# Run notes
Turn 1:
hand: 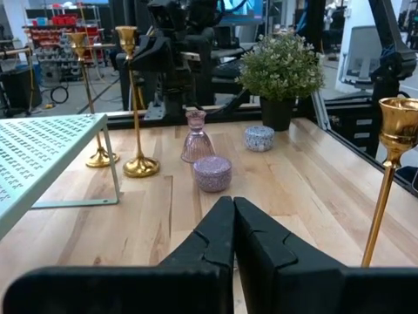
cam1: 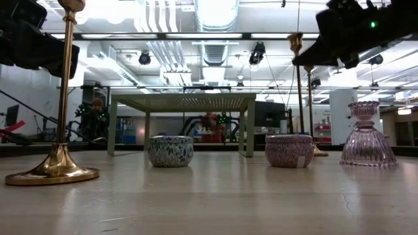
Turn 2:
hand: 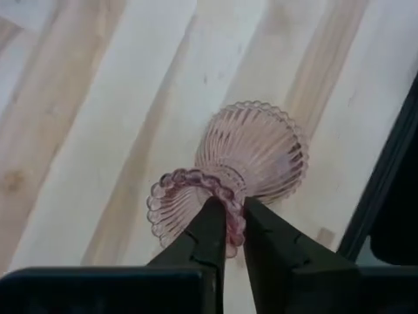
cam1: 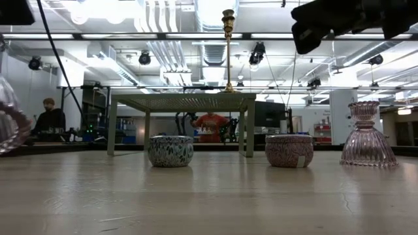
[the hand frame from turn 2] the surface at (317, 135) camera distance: 29.5 cm
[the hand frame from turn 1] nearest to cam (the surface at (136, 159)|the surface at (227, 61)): the surface at (136, 159)
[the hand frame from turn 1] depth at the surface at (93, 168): 51.9 cm
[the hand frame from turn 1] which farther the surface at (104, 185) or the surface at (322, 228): the surface at (104, 185)
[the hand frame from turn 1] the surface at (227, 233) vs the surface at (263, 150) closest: the surface at (227, 233)
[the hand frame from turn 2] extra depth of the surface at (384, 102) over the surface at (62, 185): 7.5 cm
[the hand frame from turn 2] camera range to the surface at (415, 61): 29.6 cm
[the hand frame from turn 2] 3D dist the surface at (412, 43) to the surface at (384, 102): 6.5 cm
